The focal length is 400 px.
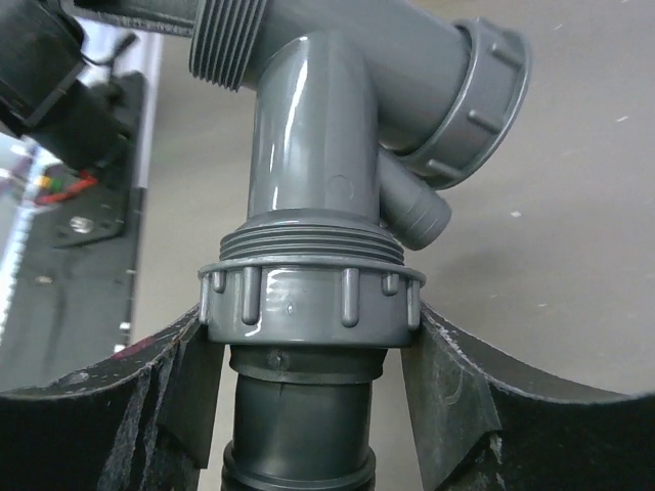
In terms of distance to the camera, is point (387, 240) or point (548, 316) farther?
point (548, 316)

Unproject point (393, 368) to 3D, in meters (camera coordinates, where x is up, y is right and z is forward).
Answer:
(-0.073, 0.040, 0.243)

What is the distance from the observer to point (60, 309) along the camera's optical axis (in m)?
0.311

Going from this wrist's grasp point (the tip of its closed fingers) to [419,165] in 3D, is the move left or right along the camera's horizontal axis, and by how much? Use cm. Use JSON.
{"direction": "right", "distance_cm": 3.7}

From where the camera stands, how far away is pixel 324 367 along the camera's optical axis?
10.1cm

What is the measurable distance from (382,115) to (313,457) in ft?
0.347

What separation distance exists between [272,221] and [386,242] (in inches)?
1.20

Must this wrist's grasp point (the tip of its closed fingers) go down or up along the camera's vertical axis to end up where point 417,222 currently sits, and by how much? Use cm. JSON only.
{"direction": "up", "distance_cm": 2.9}

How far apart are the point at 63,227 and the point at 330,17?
32.8 cm

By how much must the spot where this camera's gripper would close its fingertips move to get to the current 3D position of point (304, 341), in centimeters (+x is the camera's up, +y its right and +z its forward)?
(-0.1, -0.2, -5.6)

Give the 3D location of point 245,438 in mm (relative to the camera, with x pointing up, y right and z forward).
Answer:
(-51, -22, 108)

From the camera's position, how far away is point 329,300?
9.6 cm

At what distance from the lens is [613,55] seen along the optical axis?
0.993 feet

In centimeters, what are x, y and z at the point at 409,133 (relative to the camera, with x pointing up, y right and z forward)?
(4.0, 2.9, 13.9)

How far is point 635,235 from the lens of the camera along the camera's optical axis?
0.798ft

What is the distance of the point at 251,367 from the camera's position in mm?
106

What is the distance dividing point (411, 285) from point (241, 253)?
0.047 metres

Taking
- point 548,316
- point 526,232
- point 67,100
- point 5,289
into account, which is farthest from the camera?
point 5,289

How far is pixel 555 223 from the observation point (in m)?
0.258

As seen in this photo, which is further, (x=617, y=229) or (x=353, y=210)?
(x=617, y=229)

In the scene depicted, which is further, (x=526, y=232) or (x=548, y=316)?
(x=526, y=232)

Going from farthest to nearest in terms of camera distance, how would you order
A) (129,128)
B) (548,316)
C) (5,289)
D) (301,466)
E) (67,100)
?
1. (129,128)
2. (5,289)
3. (67,100)
4. (548,316)
5. (301,466)

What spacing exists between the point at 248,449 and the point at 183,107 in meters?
0.360

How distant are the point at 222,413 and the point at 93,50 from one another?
44.2 cm

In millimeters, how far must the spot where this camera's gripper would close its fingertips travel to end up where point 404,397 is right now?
119

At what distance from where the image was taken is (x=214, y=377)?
12.1 centimetres

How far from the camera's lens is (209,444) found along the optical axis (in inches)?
4.66
